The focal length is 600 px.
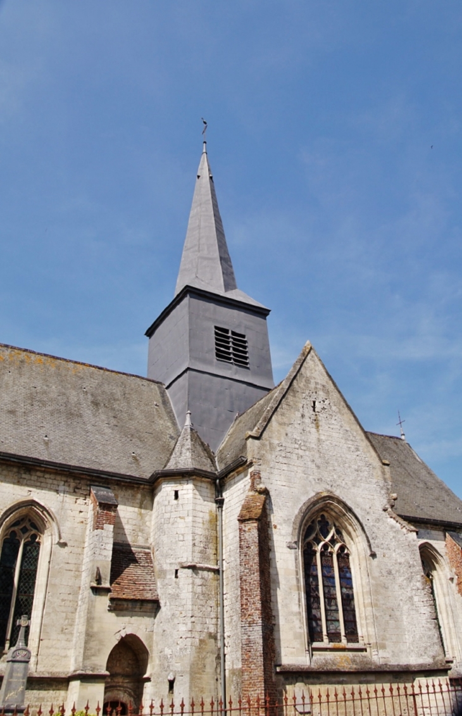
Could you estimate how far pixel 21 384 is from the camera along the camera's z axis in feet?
56.3

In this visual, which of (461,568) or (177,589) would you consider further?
(461,568)

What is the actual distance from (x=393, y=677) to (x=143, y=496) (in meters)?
7.42

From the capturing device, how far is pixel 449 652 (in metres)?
17.8

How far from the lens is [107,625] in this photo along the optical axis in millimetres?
13023

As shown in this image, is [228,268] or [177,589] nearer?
[177,589]

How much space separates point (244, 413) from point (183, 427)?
240cm

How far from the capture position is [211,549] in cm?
1455

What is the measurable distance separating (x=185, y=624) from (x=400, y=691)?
5298mm

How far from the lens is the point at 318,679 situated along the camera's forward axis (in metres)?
12.9

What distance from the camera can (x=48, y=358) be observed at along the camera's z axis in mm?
18875

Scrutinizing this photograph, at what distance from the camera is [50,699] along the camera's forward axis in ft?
41.0

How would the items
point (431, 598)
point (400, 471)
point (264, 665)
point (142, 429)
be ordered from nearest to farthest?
point (264, 665) < point (431, 598) < point (142, 429) < point (400, 471)

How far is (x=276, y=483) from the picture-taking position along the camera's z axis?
48.0 feet

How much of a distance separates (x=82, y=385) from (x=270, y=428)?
6.62 metres

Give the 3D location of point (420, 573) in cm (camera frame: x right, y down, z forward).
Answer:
(477, 543, 1502)

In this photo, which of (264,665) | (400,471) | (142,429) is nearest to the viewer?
(264,665)

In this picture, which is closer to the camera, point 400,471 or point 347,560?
point 347,560

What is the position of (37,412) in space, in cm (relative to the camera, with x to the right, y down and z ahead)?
(-532, 150, 1644)

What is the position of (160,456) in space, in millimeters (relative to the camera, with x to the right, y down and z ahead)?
(-2024, 2832, 17125)

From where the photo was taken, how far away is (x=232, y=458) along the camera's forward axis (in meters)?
15.7

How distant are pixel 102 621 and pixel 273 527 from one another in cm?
431

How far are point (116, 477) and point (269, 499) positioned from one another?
4039 mm
